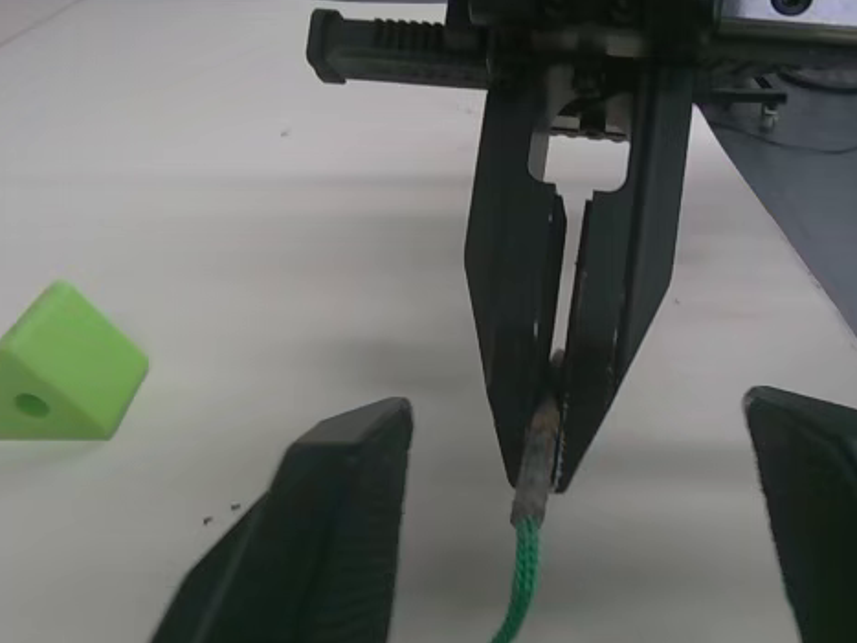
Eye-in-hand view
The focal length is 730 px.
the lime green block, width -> approximately 1.3 in
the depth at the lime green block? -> approximately 6.6 in
